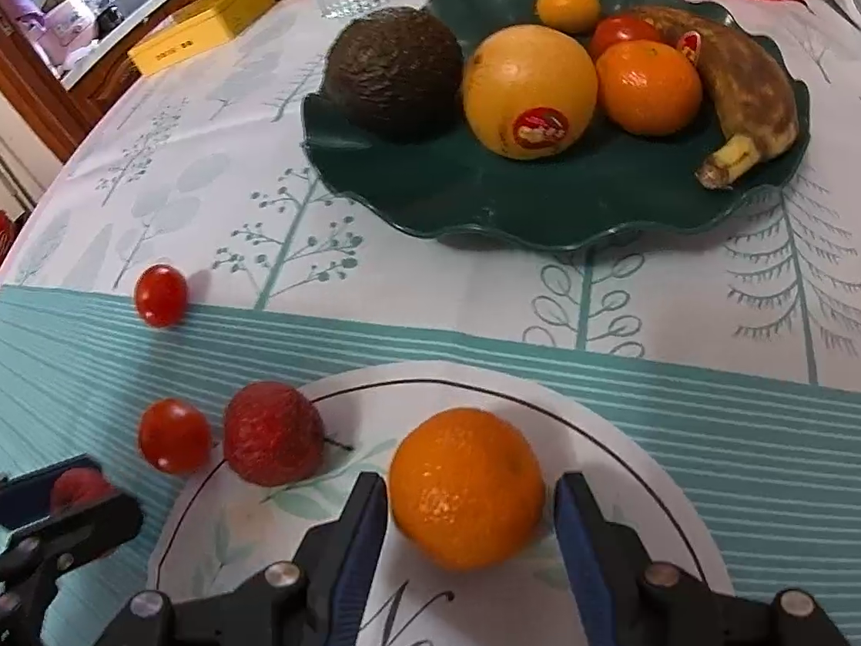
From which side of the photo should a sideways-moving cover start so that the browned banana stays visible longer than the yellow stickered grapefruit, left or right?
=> Left
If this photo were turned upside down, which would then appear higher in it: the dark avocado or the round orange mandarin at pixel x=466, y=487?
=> The round orange mandarin
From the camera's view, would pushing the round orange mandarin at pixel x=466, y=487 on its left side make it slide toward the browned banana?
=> Yes
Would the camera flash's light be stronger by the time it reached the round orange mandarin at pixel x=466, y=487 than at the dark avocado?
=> Yes
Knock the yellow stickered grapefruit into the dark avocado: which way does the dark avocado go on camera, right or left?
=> Left
